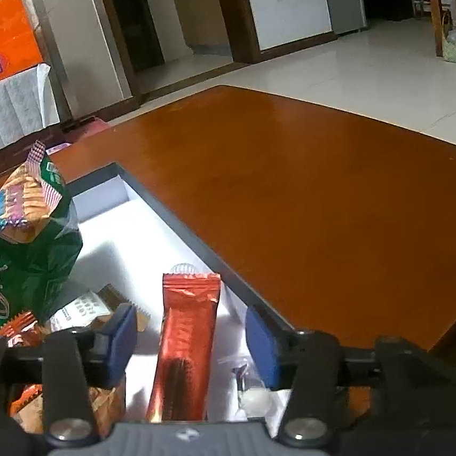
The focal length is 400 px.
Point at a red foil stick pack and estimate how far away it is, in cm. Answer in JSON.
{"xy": [185, 342], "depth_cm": 19.0}
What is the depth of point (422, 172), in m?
0.311
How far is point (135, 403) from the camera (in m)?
0.189
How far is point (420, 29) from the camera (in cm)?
289.5
